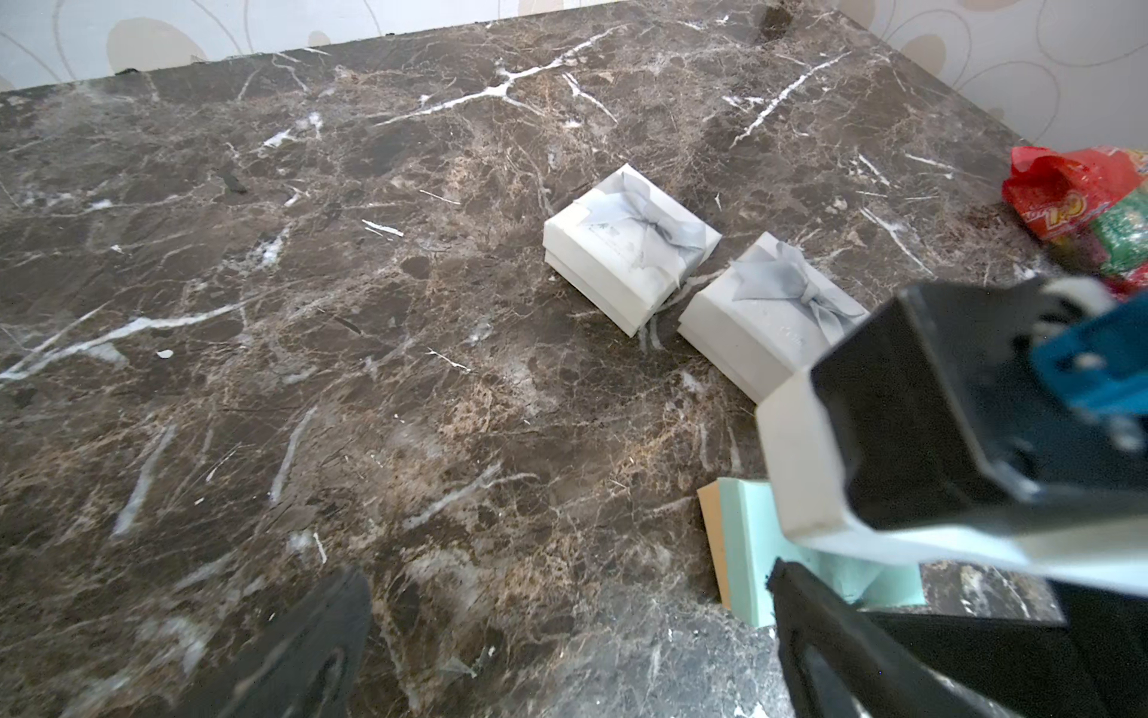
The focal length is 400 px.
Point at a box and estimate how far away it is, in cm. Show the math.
Location: (611, 252)
Edges: (578, 198), (677, 287)
Size in pixels = √((677 − 578)² + (287 − 198)²) = 133 px
True size ≈ 7.1 cm
Depth = focal length × true size ÷ size in pixels = 400 × 7.1 ÷ 133 = 21.4 cm
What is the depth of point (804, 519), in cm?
7.1
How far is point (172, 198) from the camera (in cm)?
23.0
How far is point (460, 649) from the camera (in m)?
0.16
